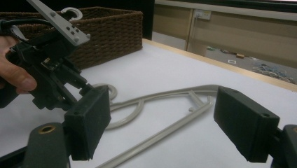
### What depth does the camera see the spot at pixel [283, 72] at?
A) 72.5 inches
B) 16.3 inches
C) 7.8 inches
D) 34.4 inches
A

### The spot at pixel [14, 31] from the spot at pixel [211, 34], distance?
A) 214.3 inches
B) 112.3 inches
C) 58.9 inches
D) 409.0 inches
C

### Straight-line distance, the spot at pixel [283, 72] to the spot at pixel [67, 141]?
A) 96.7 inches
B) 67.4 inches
A

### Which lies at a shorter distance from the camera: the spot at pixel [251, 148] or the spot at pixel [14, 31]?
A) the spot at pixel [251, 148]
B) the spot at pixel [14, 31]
A

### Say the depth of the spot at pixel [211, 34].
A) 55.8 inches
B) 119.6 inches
A

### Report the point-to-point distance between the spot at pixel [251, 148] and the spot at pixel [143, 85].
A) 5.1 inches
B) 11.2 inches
B

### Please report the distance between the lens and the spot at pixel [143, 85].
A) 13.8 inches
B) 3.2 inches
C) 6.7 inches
A

